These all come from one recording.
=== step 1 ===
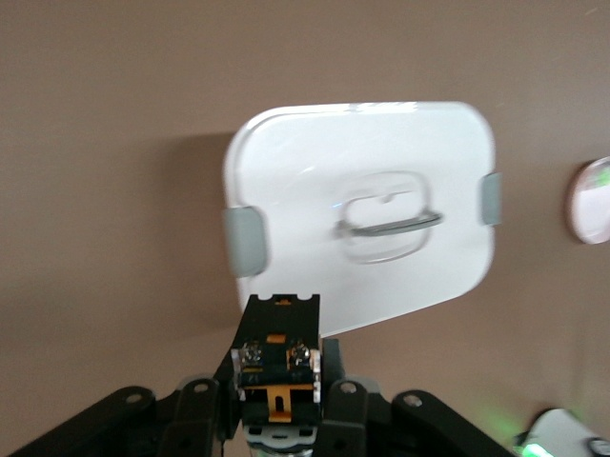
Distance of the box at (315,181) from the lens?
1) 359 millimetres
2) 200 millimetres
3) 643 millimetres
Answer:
1
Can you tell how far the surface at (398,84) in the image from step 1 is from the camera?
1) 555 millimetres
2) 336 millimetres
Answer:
1
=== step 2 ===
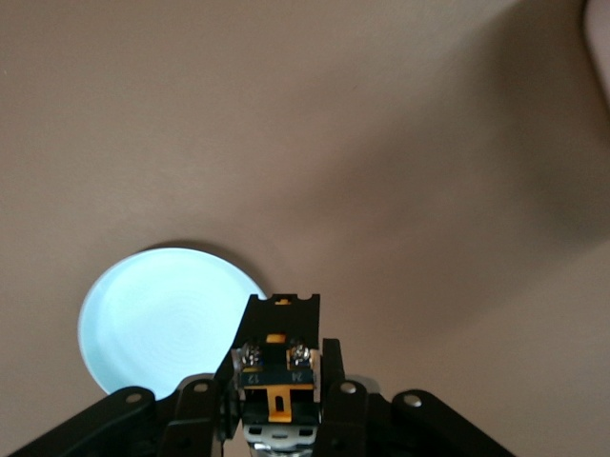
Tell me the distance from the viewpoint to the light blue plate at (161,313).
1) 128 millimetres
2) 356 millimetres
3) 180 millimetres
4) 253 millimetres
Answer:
2
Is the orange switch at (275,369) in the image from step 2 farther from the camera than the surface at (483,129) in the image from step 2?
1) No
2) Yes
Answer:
1
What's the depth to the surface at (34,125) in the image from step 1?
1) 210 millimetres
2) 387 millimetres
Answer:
2
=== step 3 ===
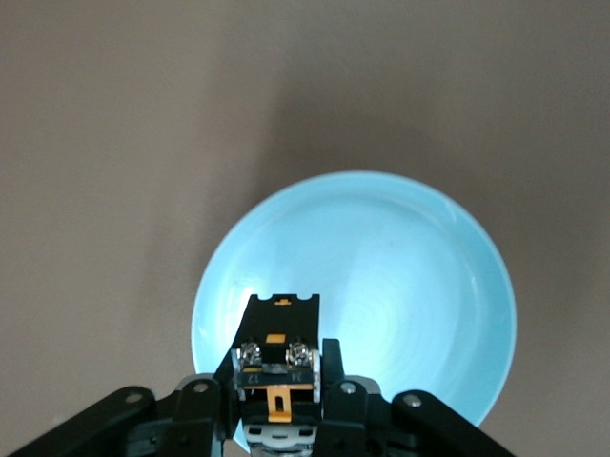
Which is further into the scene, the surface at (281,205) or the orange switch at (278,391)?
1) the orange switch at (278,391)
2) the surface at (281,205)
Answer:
2
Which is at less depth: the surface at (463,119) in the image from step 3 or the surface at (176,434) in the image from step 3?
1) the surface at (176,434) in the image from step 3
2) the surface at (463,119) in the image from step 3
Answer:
1
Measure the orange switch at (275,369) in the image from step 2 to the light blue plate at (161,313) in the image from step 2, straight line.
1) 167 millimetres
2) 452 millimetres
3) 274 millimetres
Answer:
3
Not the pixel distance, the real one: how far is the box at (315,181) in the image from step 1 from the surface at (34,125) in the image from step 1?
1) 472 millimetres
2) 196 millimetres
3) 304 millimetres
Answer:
3
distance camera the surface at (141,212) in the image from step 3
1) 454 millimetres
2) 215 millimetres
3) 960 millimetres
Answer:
2
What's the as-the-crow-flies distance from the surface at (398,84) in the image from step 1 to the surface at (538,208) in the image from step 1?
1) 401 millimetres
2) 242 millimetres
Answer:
1
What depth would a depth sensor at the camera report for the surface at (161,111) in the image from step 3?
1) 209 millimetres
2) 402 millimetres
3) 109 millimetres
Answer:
1
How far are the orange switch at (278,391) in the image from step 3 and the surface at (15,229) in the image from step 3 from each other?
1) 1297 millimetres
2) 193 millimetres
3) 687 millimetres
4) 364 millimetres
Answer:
2
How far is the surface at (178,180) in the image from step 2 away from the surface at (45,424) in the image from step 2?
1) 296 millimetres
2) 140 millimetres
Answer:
1
